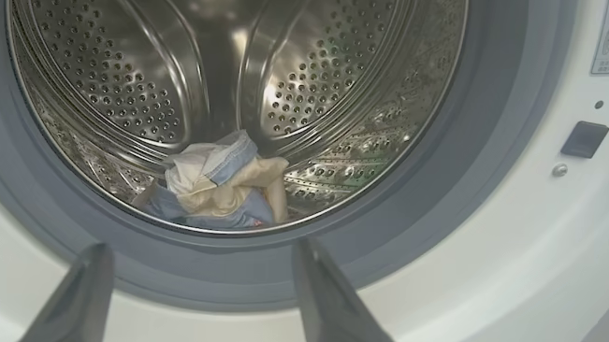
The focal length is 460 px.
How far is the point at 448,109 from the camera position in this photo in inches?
13.92

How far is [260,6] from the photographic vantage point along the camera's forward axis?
57.7 centimetres

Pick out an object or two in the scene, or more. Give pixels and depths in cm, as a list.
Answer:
- cream garment [225,185]: 38.9 cm
- drum [122,32]: 55.9 cm

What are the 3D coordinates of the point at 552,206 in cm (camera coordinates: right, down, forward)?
(16.4, 2.5, 34.1)

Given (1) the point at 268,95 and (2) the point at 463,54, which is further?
(1) the point at 268,95

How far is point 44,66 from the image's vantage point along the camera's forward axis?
0.553 metres

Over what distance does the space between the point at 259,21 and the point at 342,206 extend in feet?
1.025

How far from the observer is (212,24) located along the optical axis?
0.570 meters

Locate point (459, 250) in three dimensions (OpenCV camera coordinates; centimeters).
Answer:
(10.8, 5.8, 34.7)

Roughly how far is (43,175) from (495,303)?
13.11 inches

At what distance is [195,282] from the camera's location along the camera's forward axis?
12.39 inches

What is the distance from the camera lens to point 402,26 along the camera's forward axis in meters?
0.638

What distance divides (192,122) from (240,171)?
0.850ft

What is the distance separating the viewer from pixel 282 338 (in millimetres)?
358

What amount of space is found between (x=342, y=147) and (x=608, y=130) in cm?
35.0

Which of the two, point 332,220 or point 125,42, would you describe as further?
point 125,42

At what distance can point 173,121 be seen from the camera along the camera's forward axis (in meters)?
0.628

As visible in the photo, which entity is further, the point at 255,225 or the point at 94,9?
the point at 94,9
